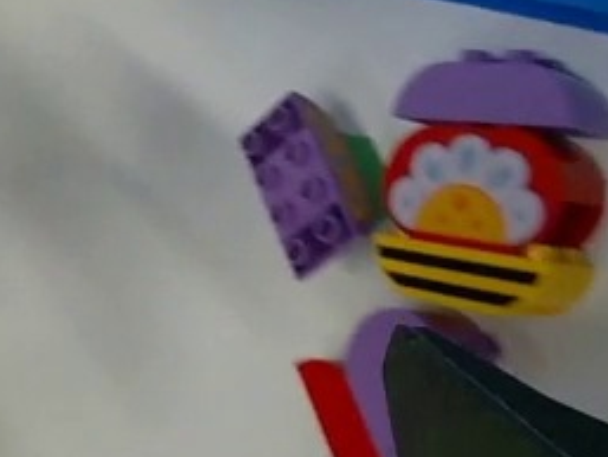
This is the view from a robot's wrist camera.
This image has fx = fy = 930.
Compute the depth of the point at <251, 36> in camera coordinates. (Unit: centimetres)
41.3 cm
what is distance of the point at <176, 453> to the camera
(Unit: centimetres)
42.8 cm
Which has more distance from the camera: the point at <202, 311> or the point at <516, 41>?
the point at <202, 311>
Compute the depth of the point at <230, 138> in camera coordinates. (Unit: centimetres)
41.9 cm
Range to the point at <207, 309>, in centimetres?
42.2 cm
